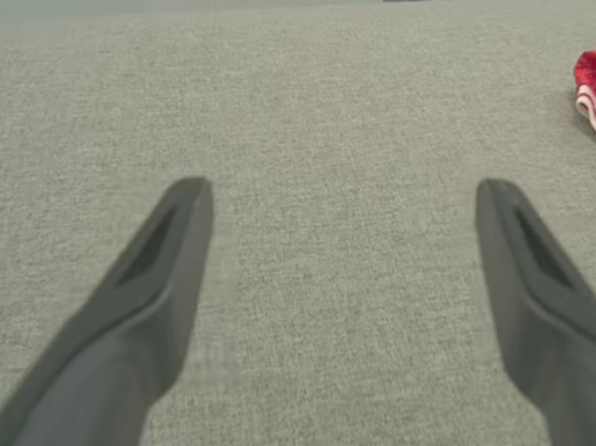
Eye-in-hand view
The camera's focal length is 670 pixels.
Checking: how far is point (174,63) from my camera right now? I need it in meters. 0.363 meters
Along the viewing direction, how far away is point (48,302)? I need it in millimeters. 231 millimeters
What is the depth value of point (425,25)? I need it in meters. 0.413 meters
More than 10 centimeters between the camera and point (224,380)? Yes
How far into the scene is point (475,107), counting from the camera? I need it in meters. 0.322 meters
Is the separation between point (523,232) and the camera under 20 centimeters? Yes
